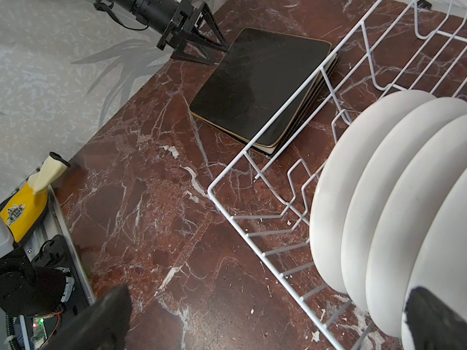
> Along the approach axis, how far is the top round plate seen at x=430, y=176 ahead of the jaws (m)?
About 0.098 metres, forward only.
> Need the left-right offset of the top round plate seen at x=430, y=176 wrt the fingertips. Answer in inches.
Around 4.6 inches to the right.
